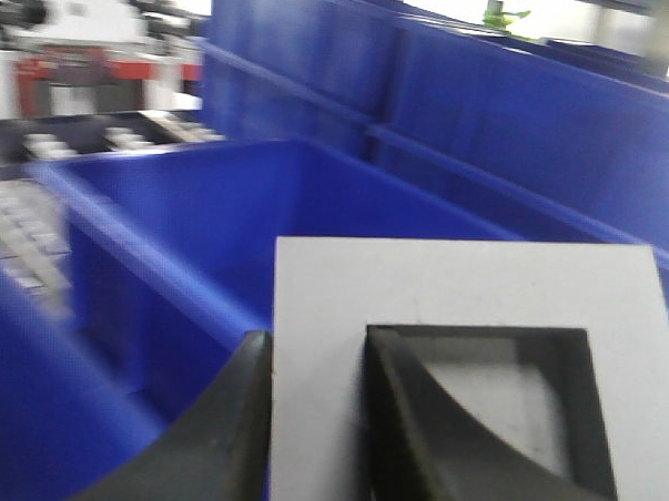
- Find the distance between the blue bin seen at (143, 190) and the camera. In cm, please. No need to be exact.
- Around 59 cm
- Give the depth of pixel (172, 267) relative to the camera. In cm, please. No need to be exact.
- Around 38 cm
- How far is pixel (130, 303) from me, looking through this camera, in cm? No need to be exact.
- Around 47 cm
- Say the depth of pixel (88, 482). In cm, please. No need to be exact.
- Around 23 cm
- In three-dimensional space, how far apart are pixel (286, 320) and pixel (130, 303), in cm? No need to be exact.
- Around 39 cm
